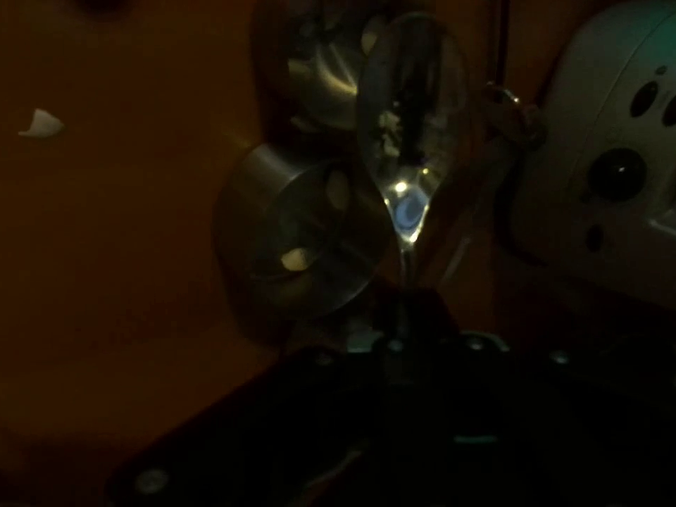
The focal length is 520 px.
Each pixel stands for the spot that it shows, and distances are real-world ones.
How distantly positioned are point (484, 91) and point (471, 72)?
0.076ft

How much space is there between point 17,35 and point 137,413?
16.0cm

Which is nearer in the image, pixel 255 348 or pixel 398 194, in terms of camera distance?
pixel 398 194

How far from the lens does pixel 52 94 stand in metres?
0.153

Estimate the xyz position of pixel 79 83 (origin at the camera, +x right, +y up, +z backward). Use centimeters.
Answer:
(-7.9, 5.2, -15.6)

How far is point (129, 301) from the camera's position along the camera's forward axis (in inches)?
7.94

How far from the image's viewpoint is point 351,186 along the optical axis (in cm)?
22.9

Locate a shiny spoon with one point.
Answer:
[410, 77]

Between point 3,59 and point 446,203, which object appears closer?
point 3,59

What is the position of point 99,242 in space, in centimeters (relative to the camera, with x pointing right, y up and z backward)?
(-8.6, 0.4, -18.3)

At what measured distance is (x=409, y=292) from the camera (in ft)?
0.537

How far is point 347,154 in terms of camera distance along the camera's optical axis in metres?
0.216

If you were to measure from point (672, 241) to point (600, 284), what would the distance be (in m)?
0.051

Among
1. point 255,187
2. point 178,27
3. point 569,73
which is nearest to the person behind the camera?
point 178,27

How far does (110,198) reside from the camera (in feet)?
0.584

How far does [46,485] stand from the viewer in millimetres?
218

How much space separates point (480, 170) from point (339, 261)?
0.257 ft

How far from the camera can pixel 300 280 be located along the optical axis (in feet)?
0.779
